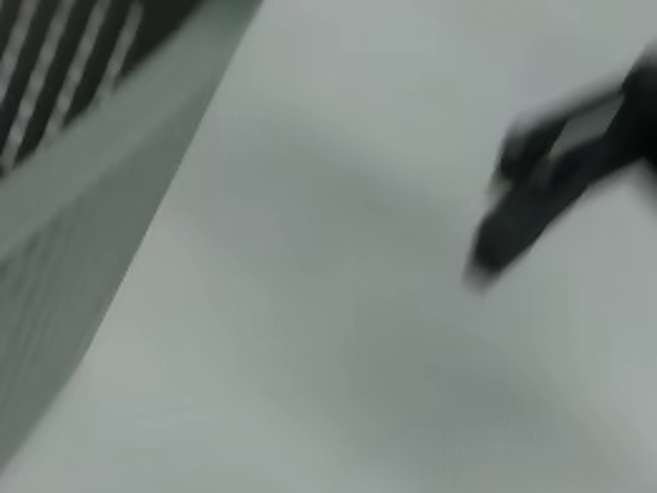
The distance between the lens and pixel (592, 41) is 72.8 cm.
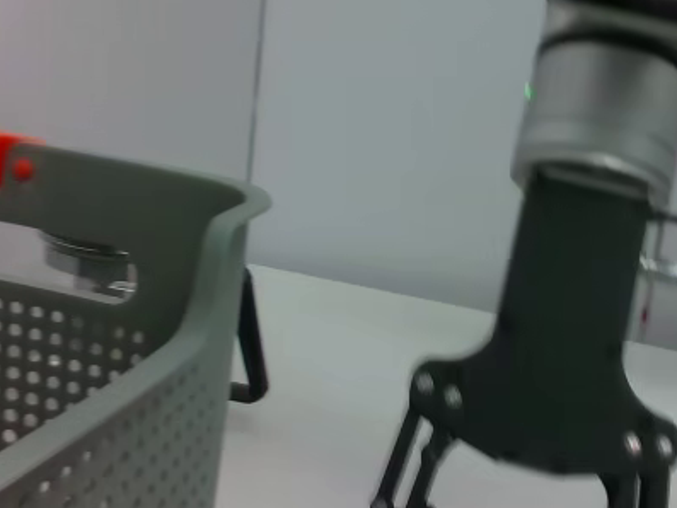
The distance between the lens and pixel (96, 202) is 44.7 cm.
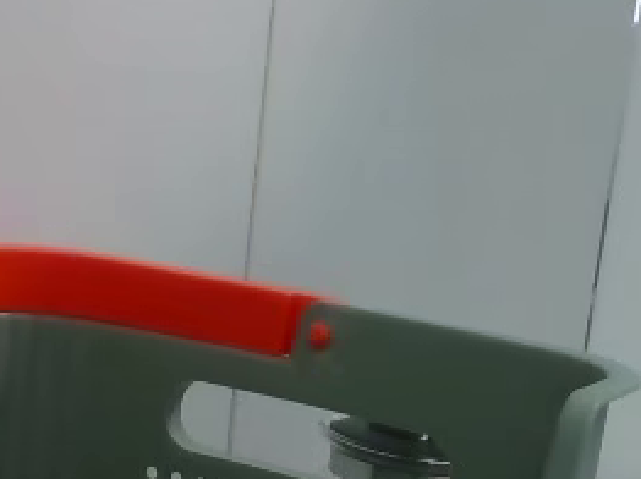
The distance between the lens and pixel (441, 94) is 81.6 cm.
